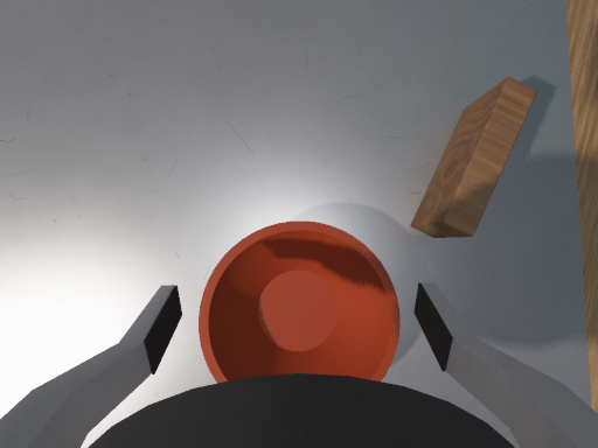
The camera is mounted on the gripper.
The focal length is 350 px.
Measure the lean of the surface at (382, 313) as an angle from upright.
Approx. 32°
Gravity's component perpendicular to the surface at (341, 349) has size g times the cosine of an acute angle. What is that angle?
Approx. 49°
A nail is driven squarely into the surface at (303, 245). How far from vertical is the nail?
Approx. 52°
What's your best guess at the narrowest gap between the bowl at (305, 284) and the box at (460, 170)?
Approx. 31 millimetres
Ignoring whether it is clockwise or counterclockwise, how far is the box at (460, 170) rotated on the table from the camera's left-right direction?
Approx. 64°
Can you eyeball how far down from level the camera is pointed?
Approx. 86°
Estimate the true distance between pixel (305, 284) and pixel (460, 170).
Approx. 97 millimetres
